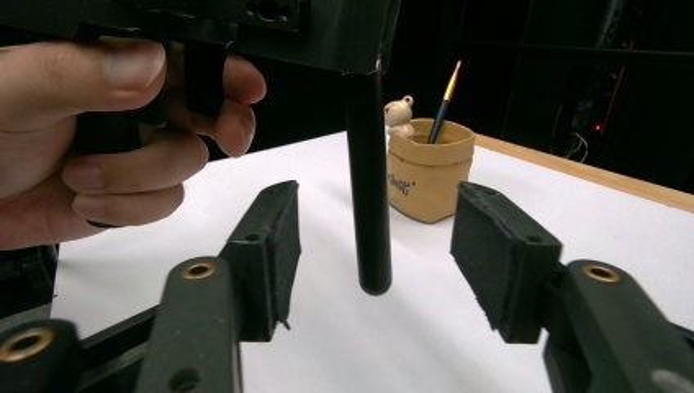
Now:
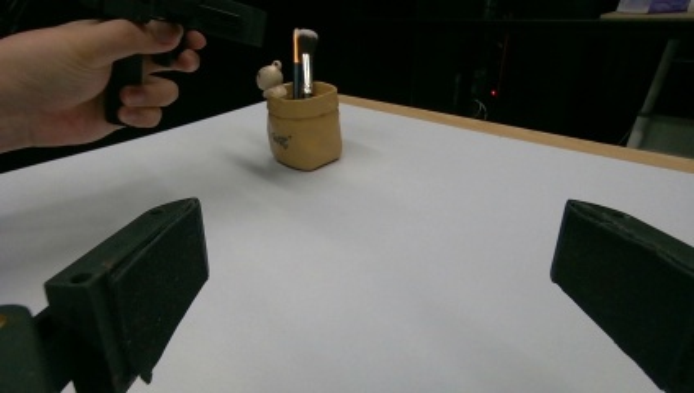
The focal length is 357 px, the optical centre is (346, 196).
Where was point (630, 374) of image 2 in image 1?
out of view
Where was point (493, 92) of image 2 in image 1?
[598, 127]
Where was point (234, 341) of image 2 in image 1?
out of view
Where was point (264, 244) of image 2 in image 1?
[389, 322]
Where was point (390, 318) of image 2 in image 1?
out of view
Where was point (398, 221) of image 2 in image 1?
hidden
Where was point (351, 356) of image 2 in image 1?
out of view
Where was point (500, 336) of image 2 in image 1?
out of view
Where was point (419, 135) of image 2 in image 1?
[555, 190]
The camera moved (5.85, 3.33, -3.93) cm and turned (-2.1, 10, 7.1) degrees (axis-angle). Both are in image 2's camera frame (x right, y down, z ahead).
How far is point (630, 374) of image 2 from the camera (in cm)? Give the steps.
Match in image 1: out of view, so can't triangulate
Estimated depth ≈ 16.2 cm
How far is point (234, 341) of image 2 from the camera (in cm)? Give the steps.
Match in image 1: out of view, so can't triangulate
Estimated depth ≈ 19.2 cm
